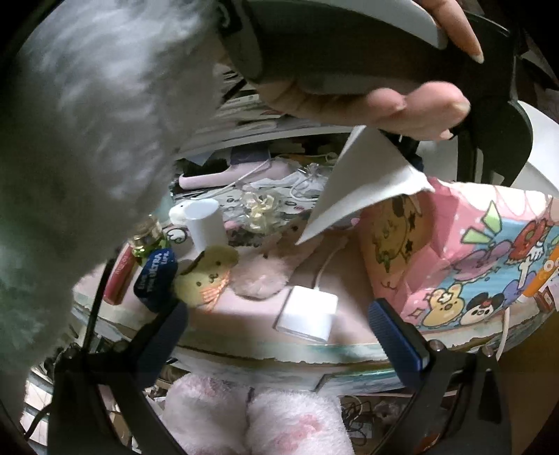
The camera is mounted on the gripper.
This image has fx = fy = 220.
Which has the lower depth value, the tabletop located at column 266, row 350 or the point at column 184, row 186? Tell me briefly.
the tabletop located at column 266, row 350
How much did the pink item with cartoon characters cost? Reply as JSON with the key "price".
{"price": "can't tell from the photo"}
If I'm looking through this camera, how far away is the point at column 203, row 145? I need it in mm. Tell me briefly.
I'd say 354 millimeters.
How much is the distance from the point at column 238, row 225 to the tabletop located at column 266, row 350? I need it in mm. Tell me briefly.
I get 163 millimeters.
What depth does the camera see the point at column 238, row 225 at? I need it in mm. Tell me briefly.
268 millimeters or so.
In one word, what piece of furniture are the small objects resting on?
Table
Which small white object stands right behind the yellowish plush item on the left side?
A white cup-shaped object
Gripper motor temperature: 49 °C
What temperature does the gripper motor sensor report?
49 °C
